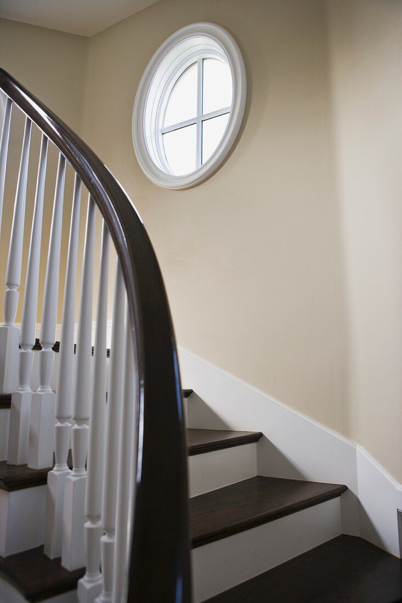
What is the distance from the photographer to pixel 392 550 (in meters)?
1.54

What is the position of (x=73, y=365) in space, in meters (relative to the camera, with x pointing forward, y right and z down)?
(1.71, -0.49, 0.25)

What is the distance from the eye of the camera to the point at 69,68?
321cm

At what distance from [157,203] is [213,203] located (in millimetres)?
416

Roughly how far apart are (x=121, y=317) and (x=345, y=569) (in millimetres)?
1123

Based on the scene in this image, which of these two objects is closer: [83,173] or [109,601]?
[109,601]

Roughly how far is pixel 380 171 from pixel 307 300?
2.08 feet

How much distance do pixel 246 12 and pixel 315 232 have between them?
56.3 inches

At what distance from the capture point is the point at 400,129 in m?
1.56

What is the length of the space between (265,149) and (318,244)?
620 mm

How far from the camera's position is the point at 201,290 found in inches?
93.7

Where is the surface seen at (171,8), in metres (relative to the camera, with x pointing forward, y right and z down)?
(2.89, -0.19, -1.92)

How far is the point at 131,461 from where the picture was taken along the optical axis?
77 cm

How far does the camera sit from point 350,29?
1.94m

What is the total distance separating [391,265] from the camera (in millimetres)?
1606

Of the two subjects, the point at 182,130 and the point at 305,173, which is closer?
the point at 305,173

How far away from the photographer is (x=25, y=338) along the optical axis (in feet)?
4.20

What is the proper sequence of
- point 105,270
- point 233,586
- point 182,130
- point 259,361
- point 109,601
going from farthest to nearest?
point 182,130 > point 259,361 > point 233,586 > point 105,270 > point 109,601

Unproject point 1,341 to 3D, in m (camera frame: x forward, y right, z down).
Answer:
(1.37, -0.62, 0.12)

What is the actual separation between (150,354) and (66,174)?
266 cm

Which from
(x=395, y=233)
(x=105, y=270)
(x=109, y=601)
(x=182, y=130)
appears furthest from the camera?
(x=182, y=130)

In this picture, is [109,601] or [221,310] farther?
[221,310]

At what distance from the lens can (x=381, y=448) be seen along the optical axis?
5.35ft
